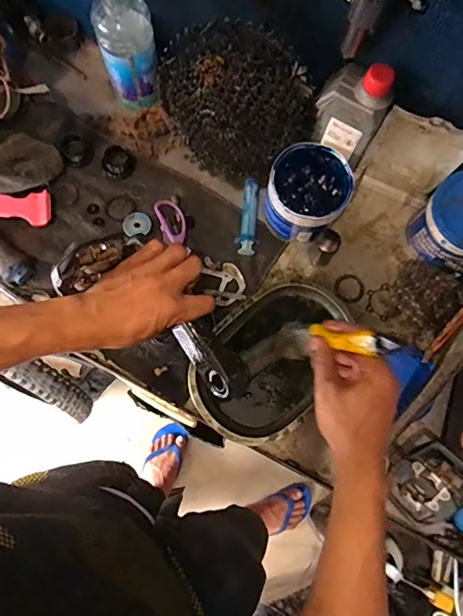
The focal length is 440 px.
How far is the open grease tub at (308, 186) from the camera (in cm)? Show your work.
Edges: (305, 142), (305, 242)
Physical size ≈ 13.3 cm
Apparent size = 242 − 142 = 100 px
Distance = focal length × physical size ÷ apparent size = 440 × 13.3 ÷ 100 = 58.5 cm
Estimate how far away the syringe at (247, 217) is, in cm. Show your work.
Edges: (251, 178), (244, 255)
Physical size ≈ 10.7 cm
Apparent size = √((251 − 244)² + (255 − 178)²) = 77 px
Distance = focal length × physical size ÷ apparent size = 440 × 10.7 ÷ 77 = 61.1 cm
